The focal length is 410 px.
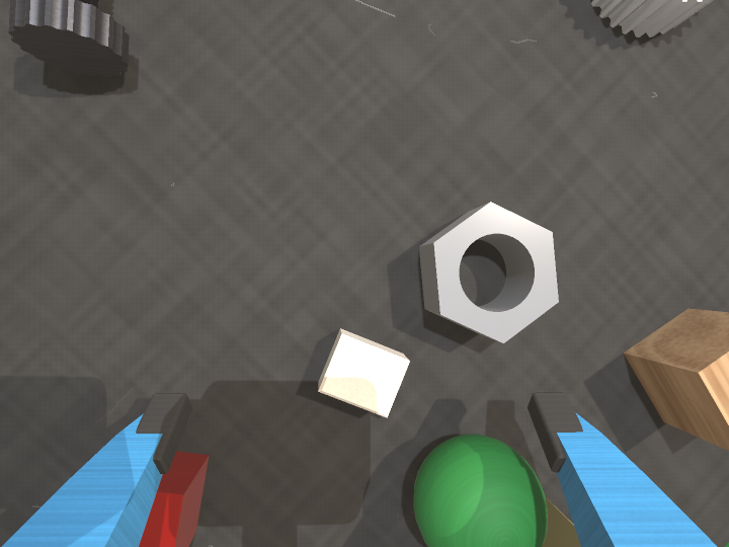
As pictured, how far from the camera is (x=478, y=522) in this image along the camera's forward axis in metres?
0.110

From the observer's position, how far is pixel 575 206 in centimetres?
15.3

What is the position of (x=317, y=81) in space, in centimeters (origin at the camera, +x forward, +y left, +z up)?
(14.4, 1.6, 6.7)

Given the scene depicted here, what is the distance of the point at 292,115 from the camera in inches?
5.63

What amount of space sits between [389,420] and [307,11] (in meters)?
0.146

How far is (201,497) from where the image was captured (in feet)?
0.459

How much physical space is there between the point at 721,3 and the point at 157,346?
24.4cm

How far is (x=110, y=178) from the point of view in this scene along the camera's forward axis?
13.7 centimetres

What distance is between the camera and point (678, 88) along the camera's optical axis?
157 mm

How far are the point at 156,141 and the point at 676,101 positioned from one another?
0.624 ft

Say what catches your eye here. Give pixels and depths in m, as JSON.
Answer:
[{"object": "block", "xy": [362, 373], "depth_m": 0.131}, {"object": "nut", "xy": [521, 265], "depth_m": 0.138}, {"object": "ball", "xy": [479, 496], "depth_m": 0.112}]

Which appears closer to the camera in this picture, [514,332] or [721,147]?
[514,332]

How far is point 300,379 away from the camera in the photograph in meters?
0.143

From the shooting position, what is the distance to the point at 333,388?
0.426ft

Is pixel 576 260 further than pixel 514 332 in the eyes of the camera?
Yes

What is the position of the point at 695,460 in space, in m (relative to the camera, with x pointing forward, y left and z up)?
(0.157, -0.126, -0.071)

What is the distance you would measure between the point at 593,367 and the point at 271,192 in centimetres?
13.3
